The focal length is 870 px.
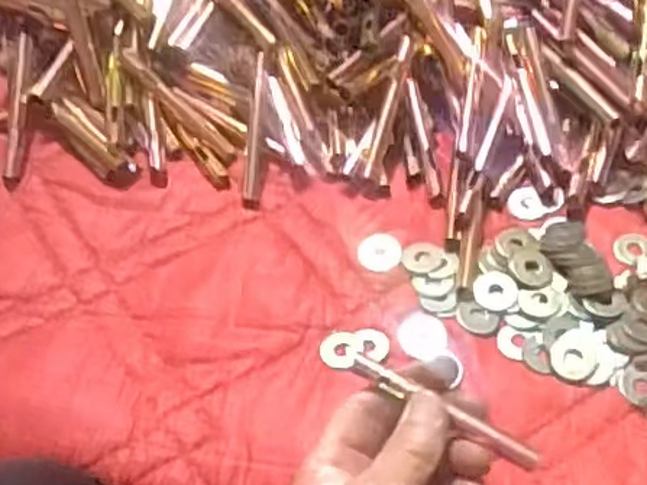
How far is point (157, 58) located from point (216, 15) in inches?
1.84

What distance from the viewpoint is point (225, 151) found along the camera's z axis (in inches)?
20.59

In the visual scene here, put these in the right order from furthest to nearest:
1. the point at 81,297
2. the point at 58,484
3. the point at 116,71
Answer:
the point at 116,71, the point at 81,297, the point at 58,484

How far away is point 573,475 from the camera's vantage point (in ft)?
1.275

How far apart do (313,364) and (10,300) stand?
16.4cm

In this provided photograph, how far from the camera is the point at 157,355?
0.446 m

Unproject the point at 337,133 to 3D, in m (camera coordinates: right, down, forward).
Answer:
(0.009, -0.064, 0.512)

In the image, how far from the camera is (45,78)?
0.535 m

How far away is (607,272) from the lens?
17.50 inches

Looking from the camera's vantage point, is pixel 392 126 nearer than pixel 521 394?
No

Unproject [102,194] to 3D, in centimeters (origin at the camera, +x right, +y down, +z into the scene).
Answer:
(-12.7, -2.7, 51.1)

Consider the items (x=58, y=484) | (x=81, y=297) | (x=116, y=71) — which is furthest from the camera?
(x=116, y=71)

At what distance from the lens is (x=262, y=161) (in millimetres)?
514

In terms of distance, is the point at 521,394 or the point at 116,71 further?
the point at 116,71

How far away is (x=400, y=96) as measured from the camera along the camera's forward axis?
1.674 feet

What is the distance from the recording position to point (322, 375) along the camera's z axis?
0.431 meters

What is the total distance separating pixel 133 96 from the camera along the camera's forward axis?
0.530 meters

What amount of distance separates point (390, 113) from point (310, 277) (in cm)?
11.0

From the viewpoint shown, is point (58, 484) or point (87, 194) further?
point (87, 194)

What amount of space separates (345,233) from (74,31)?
0.213 m

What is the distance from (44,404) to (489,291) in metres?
0.226

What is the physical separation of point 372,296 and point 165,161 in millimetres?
151

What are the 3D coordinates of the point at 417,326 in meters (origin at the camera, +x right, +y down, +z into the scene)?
(0.047, 0.042, 0.432)
